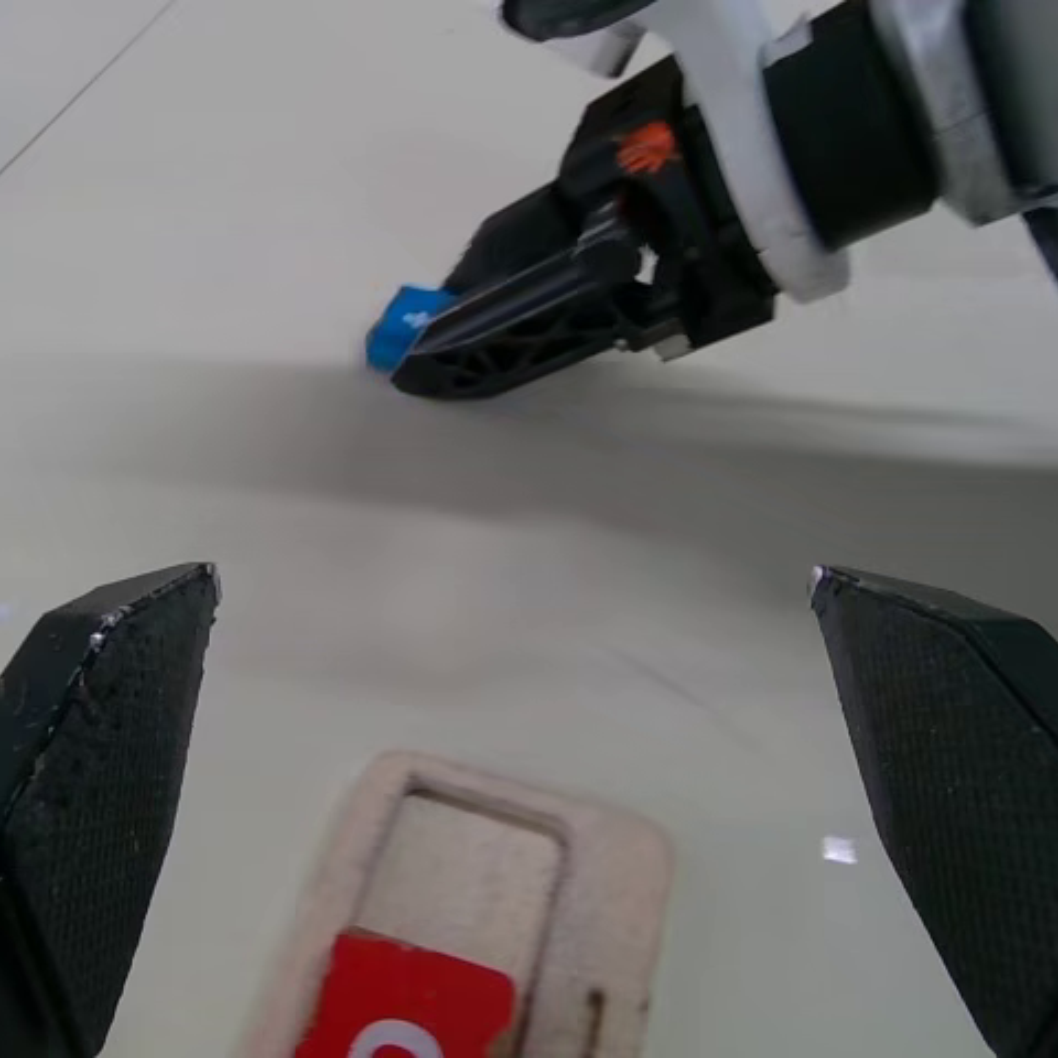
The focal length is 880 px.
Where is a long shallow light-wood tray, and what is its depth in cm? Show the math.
Pixel: (492, 882)
Endpoints: (303, 900), (655, 962)
Apparent span = sqrt((655 - 303)^2 + (962 - 900)^2) = 357 px
Real span: about 6.1 cm
Distance from the camera = focal length * real span / apparent span = 880 * 6.1 / 357 = 15.0 cm
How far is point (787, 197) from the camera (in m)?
0.18
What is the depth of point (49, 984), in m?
0.06
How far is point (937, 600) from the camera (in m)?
0.08
